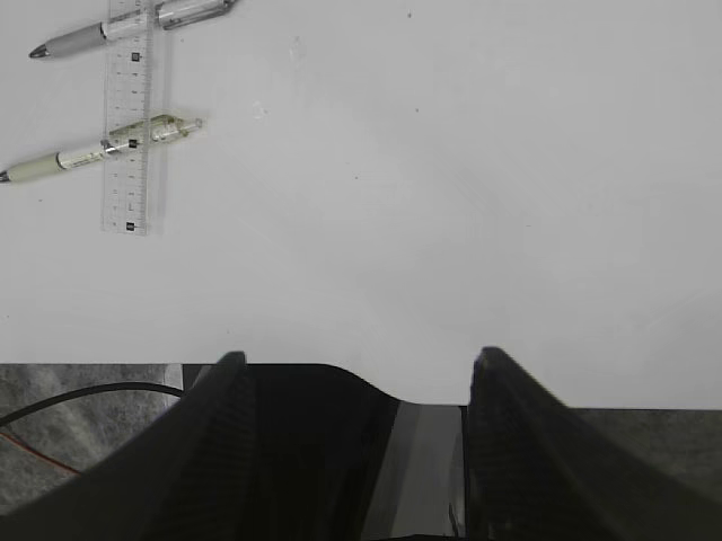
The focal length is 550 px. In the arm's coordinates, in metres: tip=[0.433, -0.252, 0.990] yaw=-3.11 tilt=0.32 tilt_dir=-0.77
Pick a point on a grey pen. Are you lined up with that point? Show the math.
Grey pen: at (76, 42)
Where the gripper would land: (431, 224)
Error right in the picture: about -0.215 m
Error up in the picture: about 0.105 m
Picture right, in the arm's axes = (cos(yaw), sin(yaw)) = (cos(-3.11), sin(-3.11)) = (-1.000, -0.032)
Picture up, in the arm's axes = (-sin(yaw), cos(yaw)) = (0.032, -1.000)
Move = error right * picture right + error up * picture up = -0.215 * (-1.000, -0.032) + 0.105 * (0.032, -1.000) = (0.218, -0.098) m
Goal = tip + move = (0.433, -0.252) + (0.218, -0.098) = (0.651, -0.350) m
Distance to move = sqrt(0.218^2 + (-0.098)^2) = 0.239 m
Lined up (within 0.02 m)? 0.239 >= 0.02, so no
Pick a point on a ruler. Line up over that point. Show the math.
Ruler: at (129, 78)
Where the gripper would land: (431, 224)
Error right in the picture: about -0.178 m
Error up in the picture: about 0.083 m
Picture right, in the arm's axes = (cos(yaw), sin(yaw)) = (cos(-3.11), sin(-3.11)) = (-1.000, -0.032)
Picture up, in the arm's axes = (-sin(yaw), cos(yaw)) = (0.032, -1.000)
Move = error right * picture right + error up * picture up = -0.178 * (-1.000, -0.032) + 0.083 * (0.032, -1.000) = (0.181, -0.077) m
Goal = tip + move = (0.433, -0.252) + (0.181, -0.077) = (0.614, -0.329) m
Distance to move = sqrt(0.181^2 + (-0.077)^2) = 0.197 m
Lined up already (within 0.02 m)? 0.197 >= 0.02, so no
